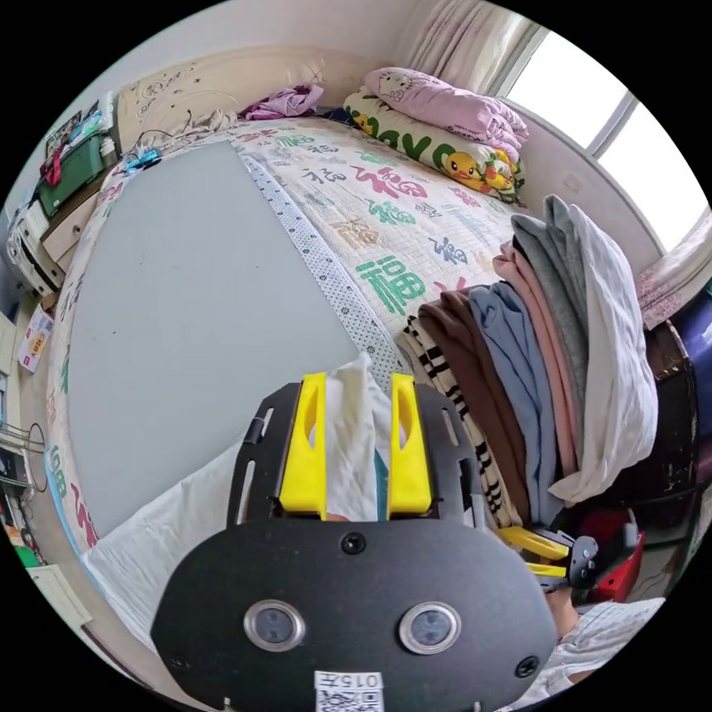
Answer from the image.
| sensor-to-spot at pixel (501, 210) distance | 71.2 cm |
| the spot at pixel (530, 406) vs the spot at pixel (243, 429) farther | The spot at pixel (530, 406) |
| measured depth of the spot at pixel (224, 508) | 14.4 cm |
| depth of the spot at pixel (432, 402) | 9.5 cm |
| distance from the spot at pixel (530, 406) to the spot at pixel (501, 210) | 94.5 cm |
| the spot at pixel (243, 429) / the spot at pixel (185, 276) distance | 24.6 cm |
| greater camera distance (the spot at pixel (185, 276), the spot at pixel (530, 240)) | The spot at pixel (185, 276) |
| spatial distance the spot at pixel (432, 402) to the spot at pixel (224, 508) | 19.6 cm |
